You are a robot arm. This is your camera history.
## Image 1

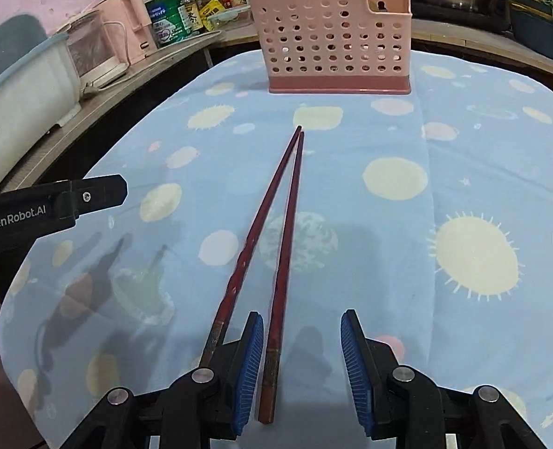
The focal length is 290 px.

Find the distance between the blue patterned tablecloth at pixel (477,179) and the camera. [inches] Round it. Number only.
8

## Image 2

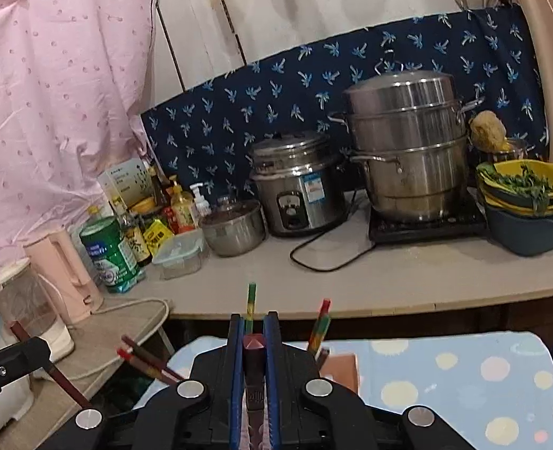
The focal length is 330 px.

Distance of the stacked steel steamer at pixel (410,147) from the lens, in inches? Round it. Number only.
25

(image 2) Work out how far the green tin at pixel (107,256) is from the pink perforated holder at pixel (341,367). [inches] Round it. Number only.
30

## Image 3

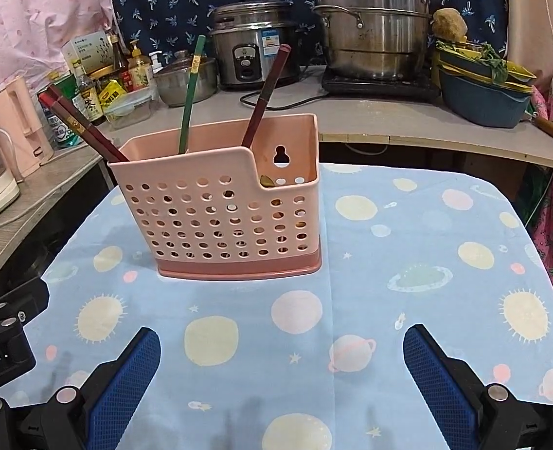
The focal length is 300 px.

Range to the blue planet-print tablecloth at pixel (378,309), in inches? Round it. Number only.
10

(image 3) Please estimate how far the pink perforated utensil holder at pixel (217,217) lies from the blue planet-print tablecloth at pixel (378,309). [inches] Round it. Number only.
7

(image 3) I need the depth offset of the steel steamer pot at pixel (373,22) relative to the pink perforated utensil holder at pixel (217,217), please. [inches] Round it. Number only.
10

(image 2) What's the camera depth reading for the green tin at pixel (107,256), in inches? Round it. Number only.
33

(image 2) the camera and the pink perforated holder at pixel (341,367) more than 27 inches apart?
no

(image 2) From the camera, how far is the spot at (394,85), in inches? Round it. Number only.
23

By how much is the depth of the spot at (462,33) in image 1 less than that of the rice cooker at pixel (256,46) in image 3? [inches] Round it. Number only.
10

